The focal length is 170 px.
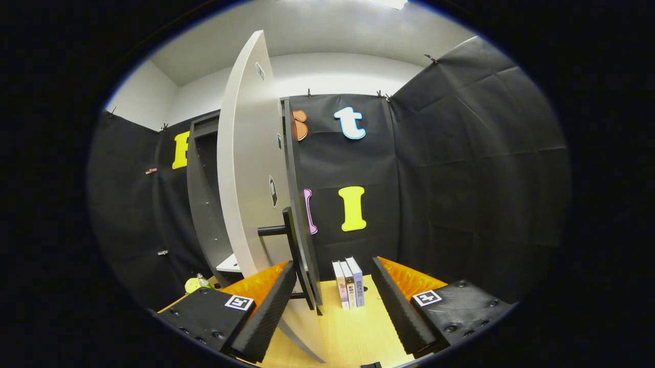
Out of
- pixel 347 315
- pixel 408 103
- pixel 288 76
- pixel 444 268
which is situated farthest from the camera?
pixel 288 76

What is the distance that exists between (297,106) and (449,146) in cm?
102.4

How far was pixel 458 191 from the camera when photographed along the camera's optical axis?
63.8cm

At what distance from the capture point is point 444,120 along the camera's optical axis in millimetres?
629

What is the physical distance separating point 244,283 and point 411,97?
1188 mm

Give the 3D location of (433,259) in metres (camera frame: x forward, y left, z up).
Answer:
(0.784, -0.608, -0.474)

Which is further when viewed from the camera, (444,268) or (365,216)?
(365,216)

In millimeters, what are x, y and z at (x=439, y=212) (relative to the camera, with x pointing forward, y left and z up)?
(769, -587, -138)

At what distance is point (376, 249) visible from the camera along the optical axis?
1.133m

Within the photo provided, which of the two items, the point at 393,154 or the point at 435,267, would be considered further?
the point at 393,154

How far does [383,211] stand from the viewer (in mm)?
1123

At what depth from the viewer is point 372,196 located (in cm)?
111.5

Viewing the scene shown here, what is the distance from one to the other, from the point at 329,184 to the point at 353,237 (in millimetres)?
457

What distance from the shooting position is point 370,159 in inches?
43.44

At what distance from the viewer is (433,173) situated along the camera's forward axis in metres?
0.796

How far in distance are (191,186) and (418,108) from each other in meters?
1.198

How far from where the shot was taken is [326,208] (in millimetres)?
1102

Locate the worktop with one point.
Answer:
[353,332]
